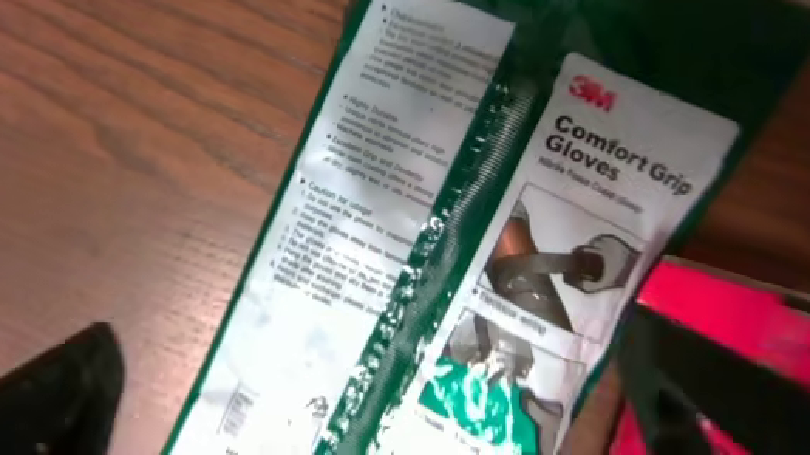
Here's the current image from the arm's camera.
Tell me the sideways distance I'd have to cover to line up with the barcode near 243,400. A rough figure will do.
=> left by 4 centimetres
How much distance separates the camera from the barcode near 243,400? A rough figure will do.
=> 19 centimetres
